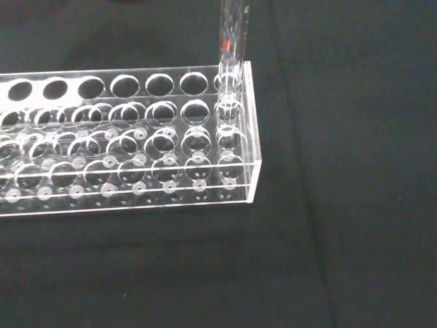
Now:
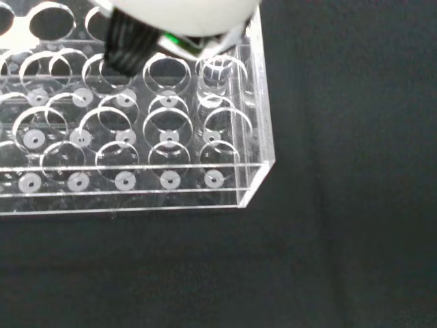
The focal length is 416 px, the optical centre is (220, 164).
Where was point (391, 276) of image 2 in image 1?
[362, 248]
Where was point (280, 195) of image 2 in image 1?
[279, 193]
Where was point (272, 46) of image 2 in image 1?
[271, 90]
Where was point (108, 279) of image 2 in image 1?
[160, 252]
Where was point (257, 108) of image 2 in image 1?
[251, 129]
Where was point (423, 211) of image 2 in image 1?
[386, 201]
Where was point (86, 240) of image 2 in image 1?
[144, 227]
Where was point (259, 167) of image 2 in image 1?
[253, 165]
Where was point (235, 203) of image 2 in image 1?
[245, 198]
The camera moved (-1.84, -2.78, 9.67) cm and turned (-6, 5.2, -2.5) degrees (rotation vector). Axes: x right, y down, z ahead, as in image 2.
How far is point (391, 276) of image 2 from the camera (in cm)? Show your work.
Match in image 1: (362, 248)
Lens distortion: small
Without the rotation = (362, 248) rotated by (6, -5.2, 2.5) degrees = (316, 207)
Shift in x = 316 − 391 = -75 px
Pixels from centre = 316 − 220 = 96 px
Depth = (focal length × move right − pixels from centre × move ahead) ÷ shift = (416 × (-1.84) − 96 × 9.67) ÷ (-75) = (-765.44 − 928.32) ÷ (-75) = -1693.76 ÷ (-75) = 22.6 cm
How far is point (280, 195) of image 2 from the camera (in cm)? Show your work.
Match in image 1: (279, 193)
Lens distortion: small
Without the rotation = (279, 193) rotated by (6, -5.2, 2.5) degrees = (240, 151)
Shift in y = 151 − 195 = -44 px
Pixels from centre = 151 − 164 = -13 px
Depth = (focal length × move down − pixels from centre × move ahead) ÷ shift = (416 × (-2.78) − (-13) × 9.67) ÷ (-44) = (-1156.48 − (-125.71)) ÷ (-44) = -1030.77 ÷ (-44) = 23.4 cm
